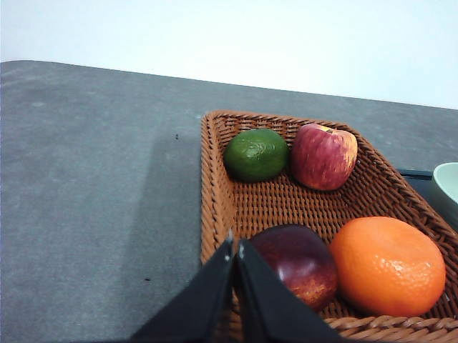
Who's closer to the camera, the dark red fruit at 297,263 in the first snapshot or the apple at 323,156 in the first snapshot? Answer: the dark red fruit
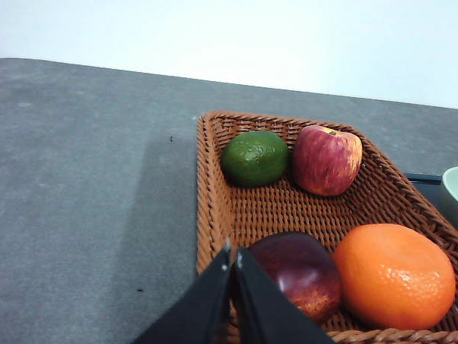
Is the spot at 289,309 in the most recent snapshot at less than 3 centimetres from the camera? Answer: no
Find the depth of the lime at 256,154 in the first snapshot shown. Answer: about 33.8 centimetres
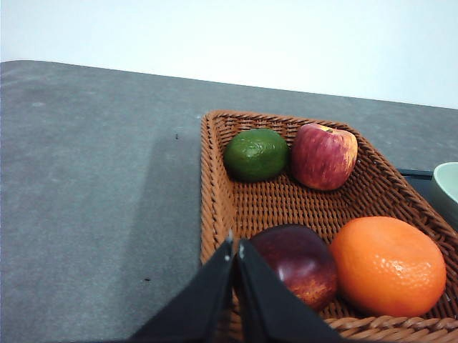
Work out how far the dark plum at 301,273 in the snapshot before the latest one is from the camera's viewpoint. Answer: about 19.6 centimetres
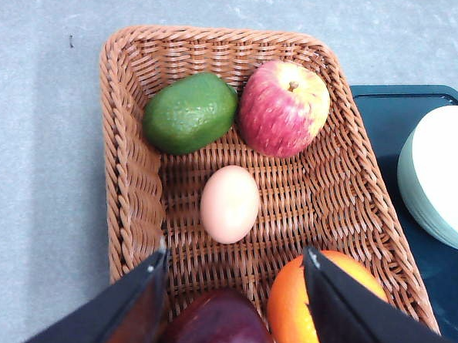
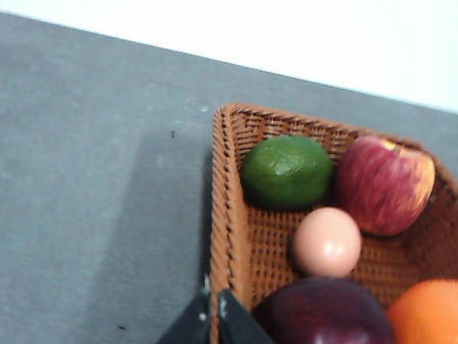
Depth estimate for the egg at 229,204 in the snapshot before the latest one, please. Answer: about 24.7 centimetres
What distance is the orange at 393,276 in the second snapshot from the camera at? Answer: about 20.8 centimetres
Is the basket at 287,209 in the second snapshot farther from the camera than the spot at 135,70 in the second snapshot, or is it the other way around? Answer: the spot at 135,70 in the second snapshot
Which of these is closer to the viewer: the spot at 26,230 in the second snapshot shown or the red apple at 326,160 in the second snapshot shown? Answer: the spot at 26,230 in the second snapshot shown
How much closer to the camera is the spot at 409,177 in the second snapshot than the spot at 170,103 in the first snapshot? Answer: 12.3 centimetres
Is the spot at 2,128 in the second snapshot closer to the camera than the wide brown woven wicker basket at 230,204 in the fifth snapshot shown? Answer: no
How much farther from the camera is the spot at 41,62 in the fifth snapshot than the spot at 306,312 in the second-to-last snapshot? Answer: 34.1 centimetres
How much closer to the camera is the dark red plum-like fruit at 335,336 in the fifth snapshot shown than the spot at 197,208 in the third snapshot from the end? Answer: 14.3 centimetres
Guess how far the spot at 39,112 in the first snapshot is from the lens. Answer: about 46.9 centimetres
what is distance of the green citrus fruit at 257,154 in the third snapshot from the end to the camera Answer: about 33.7 centimetres
